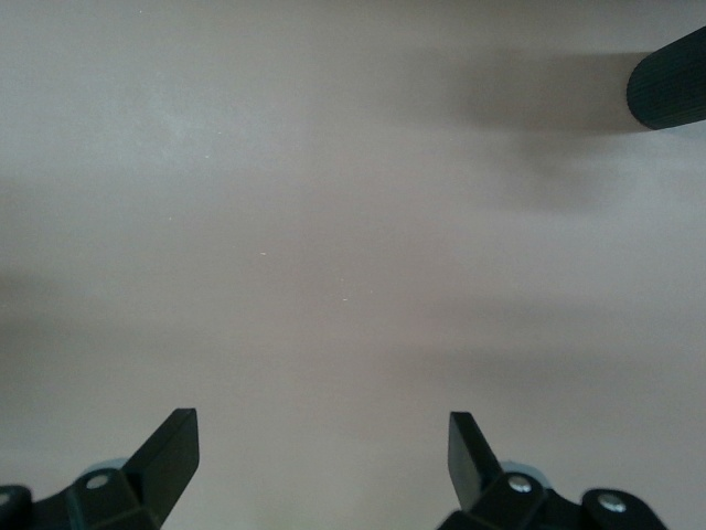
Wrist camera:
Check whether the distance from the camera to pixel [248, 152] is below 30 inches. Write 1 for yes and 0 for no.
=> 1
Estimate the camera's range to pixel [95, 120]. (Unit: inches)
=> The distance between the lens and pixel [95, 120] is 21.6 inches.
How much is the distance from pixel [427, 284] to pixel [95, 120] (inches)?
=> A straight line from pixel [427, 284] to pixel [95, 120] would be 19.1 inches long.
